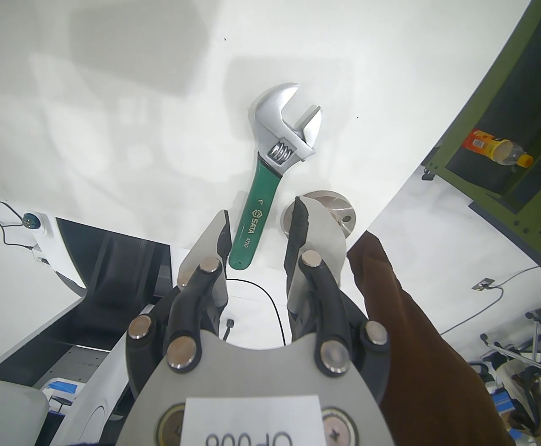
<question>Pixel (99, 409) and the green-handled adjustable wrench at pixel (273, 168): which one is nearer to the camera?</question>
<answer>green-handled adjustable wrench at pixel (273, 168)</answer>
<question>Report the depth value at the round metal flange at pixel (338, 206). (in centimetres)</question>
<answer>15.2</answer>
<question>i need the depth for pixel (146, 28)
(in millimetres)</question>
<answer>94</answer>
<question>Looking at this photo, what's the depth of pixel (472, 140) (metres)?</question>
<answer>0.570</answer>
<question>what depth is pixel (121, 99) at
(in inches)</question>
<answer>4.5</answer>
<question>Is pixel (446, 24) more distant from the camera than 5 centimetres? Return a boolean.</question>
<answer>True</answer>
